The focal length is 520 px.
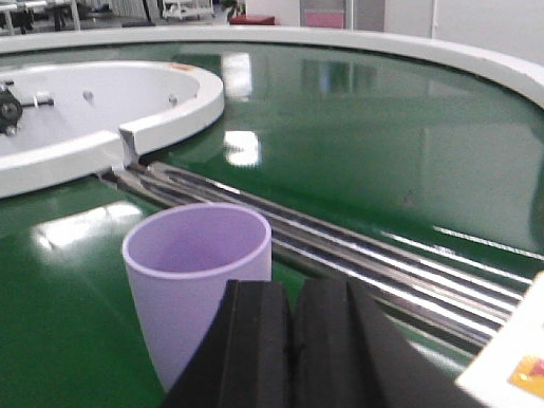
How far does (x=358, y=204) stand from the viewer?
0.520m

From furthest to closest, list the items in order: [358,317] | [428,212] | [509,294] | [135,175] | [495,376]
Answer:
1. [135,175]
2. [428,212]
3. [509,294]
4. [495,376]
5. [358,317]

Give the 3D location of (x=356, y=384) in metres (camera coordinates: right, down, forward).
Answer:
(0.014, 0.029, 0.086)

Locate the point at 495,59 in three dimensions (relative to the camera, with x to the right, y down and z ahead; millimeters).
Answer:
(404, -261, 928)

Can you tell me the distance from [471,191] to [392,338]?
47.1 centimetres

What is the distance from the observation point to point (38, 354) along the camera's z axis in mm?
352

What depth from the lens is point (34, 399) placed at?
0.317 metres

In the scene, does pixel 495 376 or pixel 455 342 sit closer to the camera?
pixel 495 376

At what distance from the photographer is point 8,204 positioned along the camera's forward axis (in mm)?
567

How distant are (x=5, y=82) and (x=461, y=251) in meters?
0.925

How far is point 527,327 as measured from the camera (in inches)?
11.32

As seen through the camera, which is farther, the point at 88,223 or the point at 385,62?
the point at 385,62

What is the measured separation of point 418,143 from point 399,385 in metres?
0.621

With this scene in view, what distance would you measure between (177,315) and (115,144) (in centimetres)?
42.5

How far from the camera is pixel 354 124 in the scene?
29.68 inches

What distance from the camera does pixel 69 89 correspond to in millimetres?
1062

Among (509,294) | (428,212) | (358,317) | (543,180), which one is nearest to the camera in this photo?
(358,317)

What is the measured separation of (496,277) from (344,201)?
17.0 cm

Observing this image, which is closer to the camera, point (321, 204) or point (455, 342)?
point (455, 342)

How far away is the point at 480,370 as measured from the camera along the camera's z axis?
261 millimetres

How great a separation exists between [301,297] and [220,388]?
32 millimetres

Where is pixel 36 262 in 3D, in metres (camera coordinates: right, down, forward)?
(-0.199, 0.049, 0.457)

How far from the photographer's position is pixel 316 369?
90mm
